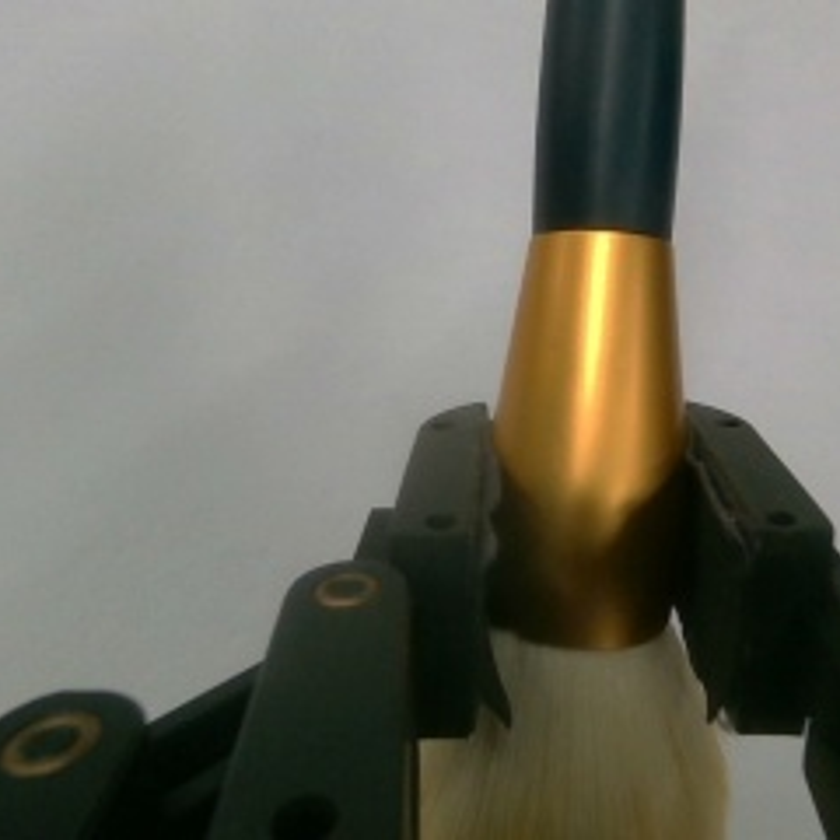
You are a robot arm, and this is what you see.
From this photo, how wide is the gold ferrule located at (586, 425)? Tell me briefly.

About 0.019 m across.

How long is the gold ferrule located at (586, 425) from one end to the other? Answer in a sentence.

It's about 0.041 m long.

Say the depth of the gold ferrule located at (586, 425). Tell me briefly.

Around 0.073 m.

